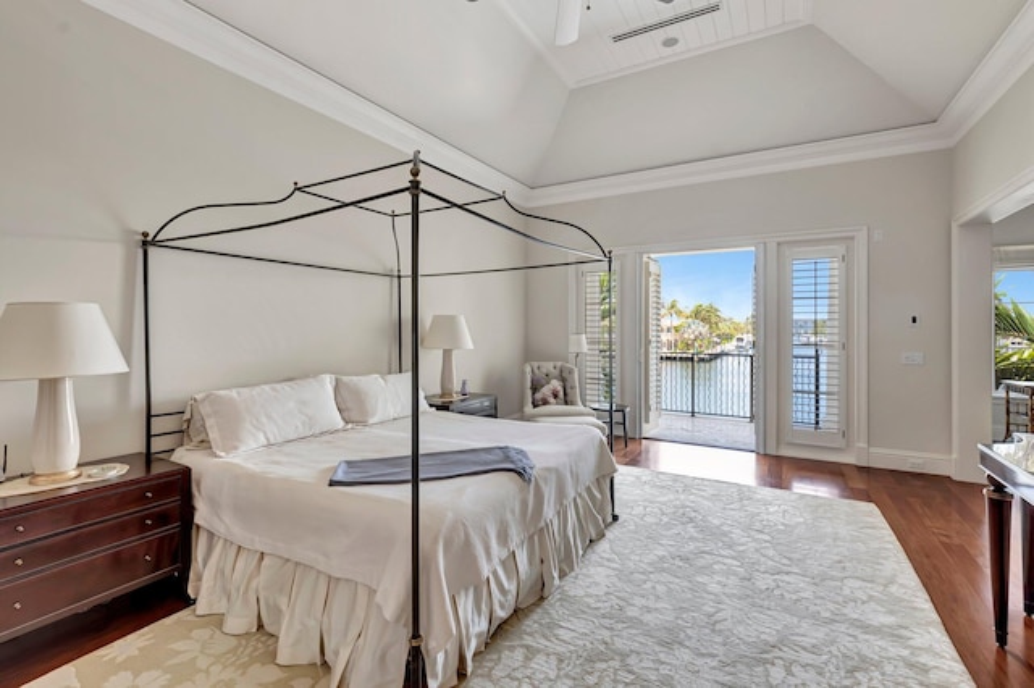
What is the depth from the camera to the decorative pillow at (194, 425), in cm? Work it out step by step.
Edges: (195, 396), (196, 447)
Actual span parallel to the image plane ~ 29.7 cm
Apparent span = sqrt((196 - 195)**2 + (447 - 396)**2) = 51 px
Focal length ~ 500 px
Depth = focal length * actual span / apparent span = 500 * 29.7 / 51 = 291.2 cm
